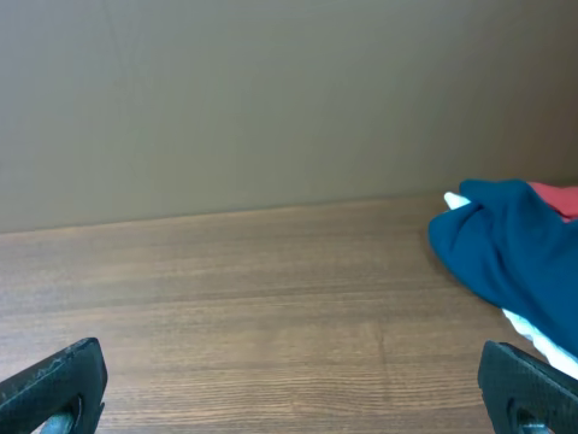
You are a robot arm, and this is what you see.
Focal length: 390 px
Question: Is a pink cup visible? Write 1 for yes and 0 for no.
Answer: 0

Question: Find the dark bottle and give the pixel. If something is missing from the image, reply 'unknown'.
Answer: unknown

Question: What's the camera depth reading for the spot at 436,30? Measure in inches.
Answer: ~20.2 inches

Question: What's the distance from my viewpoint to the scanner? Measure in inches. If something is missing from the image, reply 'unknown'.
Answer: unknown

